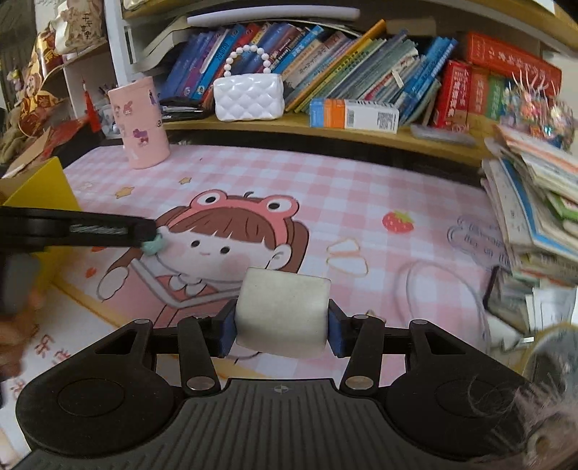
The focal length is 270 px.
camera to the white block @ (284, 315) distance pls
=> The distance from the camera to the white block @ (284, 315) is 121 mm.
Need depth of the spot at (156, 271) from the camera.
=> The spot at (156, 271) has a depth from the camera of 254 mm.
Need depth of the spot at (495, 180) from the camera.
=> From the viewpoint of this photo, the spot at (495, 180) is 244 mm away.
How far away does the spot at (127, 42) sit from the point where this was shot?
=> The image puts the spot at (127, 42) at a depth of 401 mm.
Report the depth value at the spot at (426, 92).
=> From where the picture was taken, the spot at (426, 92) is about 357 mm away.
Compute the norm of the vector from the spot at (127, 42) to the spot at (485, 343).
=> The spot at (485, 343) lies at a distance from the spot at (127, 42) of about 765 mm.
